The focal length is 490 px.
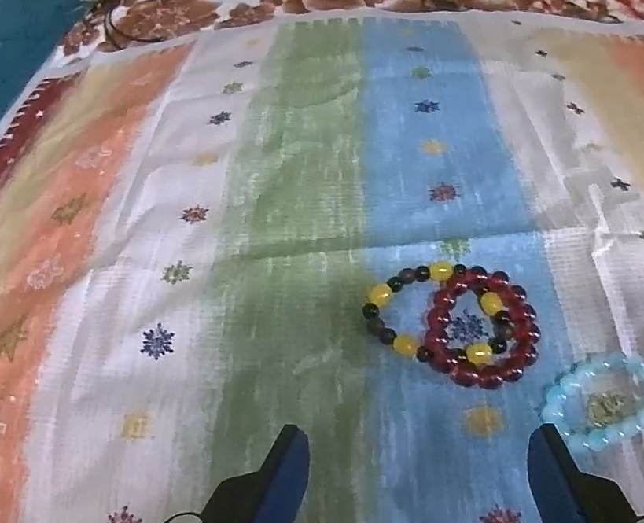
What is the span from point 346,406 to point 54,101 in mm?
583

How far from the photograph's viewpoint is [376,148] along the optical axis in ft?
1.270

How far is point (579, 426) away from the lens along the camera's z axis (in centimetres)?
21.6

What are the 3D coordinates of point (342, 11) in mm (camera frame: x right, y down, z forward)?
(13, -340, 596)

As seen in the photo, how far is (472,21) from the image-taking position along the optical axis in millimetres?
552

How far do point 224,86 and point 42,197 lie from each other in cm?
21.7

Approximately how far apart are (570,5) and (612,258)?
515 millimetres

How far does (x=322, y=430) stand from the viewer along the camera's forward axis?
24.1 cm

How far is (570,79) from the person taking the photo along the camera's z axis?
43.9 centimetres

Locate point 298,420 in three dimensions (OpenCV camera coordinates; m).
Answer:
(-0.014, 0.083, 0.246)

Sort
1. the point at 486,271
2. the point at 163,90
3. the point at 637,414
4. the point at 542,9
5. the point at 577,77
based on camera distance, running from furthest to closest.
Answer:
the point at 542,9 > the point at 163,90 > the point at 577,77 > the point at 486,271 > the point at 637,414

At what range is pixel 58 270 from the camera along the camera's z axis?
1.135 feet

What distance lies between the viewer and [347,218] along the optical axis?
1.114ft

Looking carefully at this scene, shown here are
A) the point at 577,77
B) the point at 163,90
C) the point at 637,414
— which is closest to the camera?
the point at 637,414

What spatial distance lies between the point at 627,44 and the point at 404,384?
1.861ft

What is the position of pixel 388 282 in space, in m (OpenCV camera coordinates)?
(0.040, 0.013, 0.293)

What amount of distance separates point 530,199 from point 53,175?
1.460ft

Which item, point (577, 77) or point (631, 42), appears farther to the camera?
point (631, 42)

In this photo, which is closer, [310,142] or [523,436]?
[523,436]

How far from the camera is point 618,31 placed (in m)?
0.534

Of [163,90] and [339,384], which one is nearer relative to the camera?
[339,384]

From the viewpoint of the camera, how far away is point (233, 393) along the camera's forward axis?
0.858 feet

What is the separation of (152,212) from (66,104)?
0.320 metres
